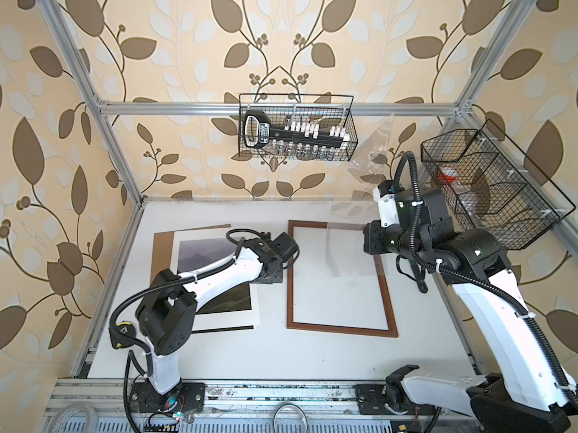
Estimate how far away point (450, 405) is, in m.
0.536
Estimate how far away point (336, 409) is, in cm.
74.3
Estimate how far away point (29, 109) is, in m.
0.700
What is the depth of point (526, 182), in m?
0.684
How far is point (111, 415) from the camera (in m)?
0.735
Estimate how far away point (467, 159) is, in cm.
87.2
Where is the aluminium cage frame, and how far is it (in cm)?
(455, 112), 92.9 cm
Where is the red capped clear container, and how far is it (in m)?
(448, 173), 0.894 m
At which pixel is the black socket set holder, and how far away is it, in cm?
(258, 131), 86.4 cm
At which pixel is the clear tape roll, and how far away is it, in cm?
(71, 427), 71.9 cm
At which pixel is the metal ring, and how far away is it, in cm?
(303, 409), 74.8 cm
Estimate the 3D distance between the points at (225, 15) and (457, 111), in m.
0.785
